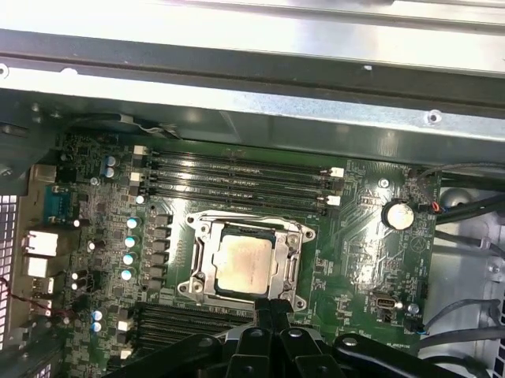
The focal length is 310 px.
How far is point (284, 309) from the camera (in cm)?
14.4
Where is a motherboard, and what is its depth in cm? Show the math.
Location: (195, 228)
Endpoints: (71, 255), (434, 225)
Size in the image = sqrt((434 - 71)^2 + (255 - 225)^2) = 364 px
Real size: about 29.7 cm
Distance from the camera = focal length * real size / size in the image = 310 * 29.7 / 364 = 25.3 cm
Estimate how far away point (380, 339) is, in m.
0.25
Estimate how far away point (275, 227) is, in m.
0.25
